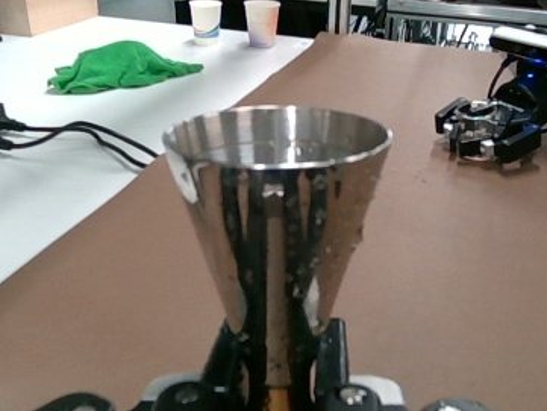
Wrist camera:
### Give me the depth of the spot at pixel [150, 122]. I need it in centimeters.
83.0 cm.

### Give me the depth of the spot at pixel [361, 103]. I need it in centimeters.
88.0 cm.

### Give me the depth of the spot at pixel [25, 311]. I need it in centimeters.
46.1 cm.

